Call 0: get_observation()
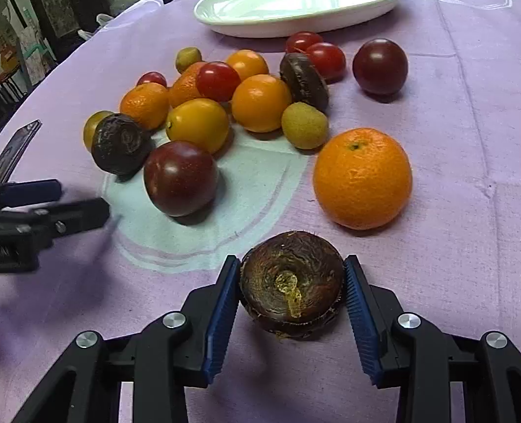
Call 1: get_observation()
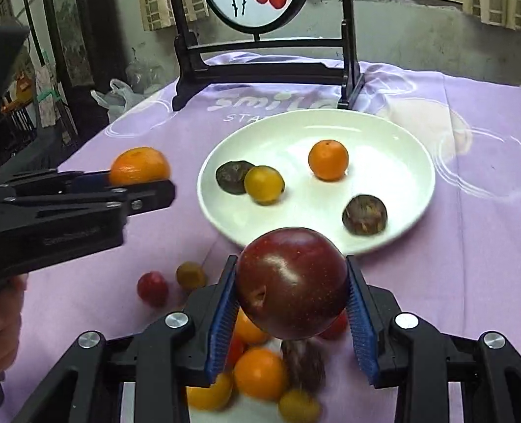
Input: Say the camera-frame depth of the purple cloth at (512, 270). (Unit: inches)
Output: Looks like 7.8 inches.
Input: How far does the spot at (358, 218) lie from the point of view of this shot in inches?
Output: Roughly 10.1 inches from the viewpoint.
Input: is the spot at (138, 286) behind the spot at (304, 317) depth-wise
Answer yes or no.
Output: Yes
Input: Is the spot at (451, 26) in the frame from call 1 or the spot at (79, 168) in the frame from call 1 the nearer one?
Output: The spot at (79, 168) in the frame from call 1, it seems.
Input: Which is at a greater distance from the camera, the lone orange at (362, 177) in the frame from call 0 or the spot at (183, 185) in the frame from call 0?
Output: Probably the spot at (183, 185) in the frame from call 0.
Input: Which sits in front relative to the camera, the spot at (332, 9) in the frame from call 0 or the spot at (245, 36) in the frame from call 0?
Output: The spot at (332, 9) in the frame from call 0 sits closer.
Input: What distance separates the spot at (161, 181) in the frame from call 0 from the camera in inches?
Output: It's roughly 5.8 inches from the lens.
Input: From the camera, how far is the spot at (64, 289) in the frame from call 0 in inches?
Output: Depth: 6.6 inches.
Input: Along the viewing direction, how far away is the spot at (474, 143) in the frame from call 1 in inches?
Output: I'd estimate 12.6 inches.
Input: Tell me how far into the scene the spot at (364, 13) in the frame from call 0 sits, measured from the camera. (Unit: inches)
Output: It's roughly 8.3 inches from the lens.
